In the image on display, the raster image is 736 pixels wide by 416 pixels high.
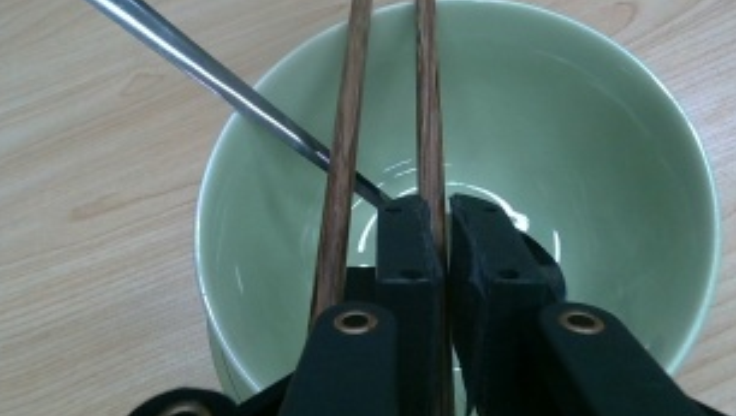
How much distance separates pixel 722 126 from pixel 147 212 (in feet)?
0.751

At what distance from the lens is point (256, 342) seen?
12.4cm

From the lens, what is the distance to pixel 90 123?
24.1cm

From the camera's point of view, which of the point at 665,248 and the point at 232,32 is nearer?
the point at 665,248

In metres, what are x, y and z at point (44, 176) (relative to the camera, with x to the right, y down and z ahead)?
(-0.141, -0.014, 0.231)

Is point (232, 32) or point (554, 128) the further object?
point (232, 32)

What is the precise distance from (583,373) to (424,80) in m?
0.080

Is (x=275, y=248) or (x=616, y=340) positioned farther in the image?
(x=275, y=248)

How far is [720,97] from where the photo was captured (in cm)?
20.0

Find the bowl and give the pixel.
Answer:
(621, 162)

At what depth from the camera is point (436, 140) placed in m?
0.113

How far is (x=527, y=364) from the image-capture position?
0.075 m

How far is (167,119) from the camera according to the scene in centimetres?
23.5

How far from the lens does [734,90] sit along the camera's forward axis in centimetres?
20.0

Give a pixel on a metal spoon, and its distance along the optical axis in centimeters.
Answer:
[176, 39], 13.3 centimeters

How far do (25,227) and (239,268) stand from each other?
0.139 metres

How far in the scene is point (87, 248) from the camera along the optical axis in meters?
0.212

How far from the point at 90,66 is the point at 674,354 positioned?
0.269 meters

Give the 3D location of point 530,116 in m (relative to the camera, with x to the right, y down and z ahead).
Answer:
(0.051, -0.028, 0.161)
